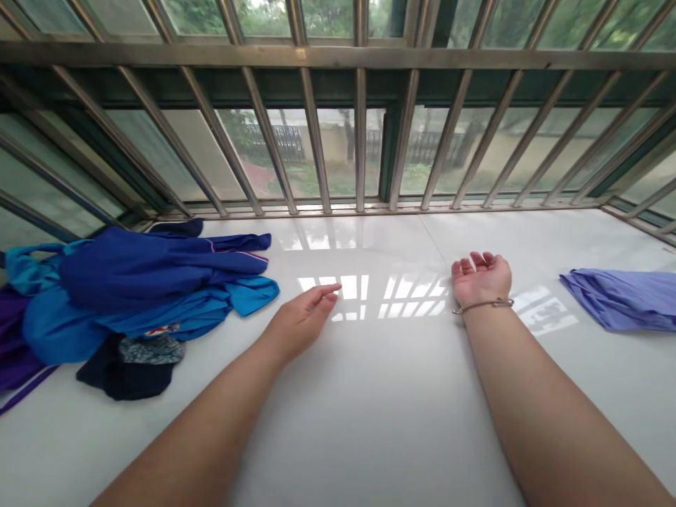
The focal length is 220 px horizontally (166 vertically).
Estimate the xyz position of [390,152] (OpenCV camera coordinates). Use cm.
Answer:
(14.0, -35.3, 55.0)

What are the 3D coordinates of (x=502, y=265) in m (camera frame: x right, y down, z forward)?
(0.291, 0.028, 0.356)

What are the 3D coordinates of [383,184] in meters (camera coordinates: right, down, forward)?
(0.142, -0.280, 0.645)

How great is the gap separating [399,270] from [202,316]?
2.806 feet

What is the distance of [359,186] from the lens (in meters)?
0.590

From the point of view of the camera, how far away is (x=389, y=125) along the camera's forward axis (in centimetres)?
50.3

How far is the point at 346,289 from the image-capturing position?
116.5 cm

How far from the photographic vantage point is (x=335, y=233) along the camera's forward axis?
76.6 cm

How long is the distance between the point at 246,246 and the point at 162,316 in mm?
236

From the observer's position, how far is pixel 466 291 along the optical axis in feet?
1.165

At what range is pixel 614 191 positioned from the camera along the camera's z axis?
59.4 cm

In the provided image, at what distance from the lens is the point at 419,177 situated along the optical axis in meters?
4.123

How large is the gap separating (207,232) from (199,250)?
10.21 inches

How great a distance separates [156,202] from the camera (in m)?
0.707

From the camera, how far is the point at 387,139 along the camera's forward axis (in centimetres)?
53.3

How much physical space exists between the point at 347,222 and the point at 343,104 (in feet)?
1.258
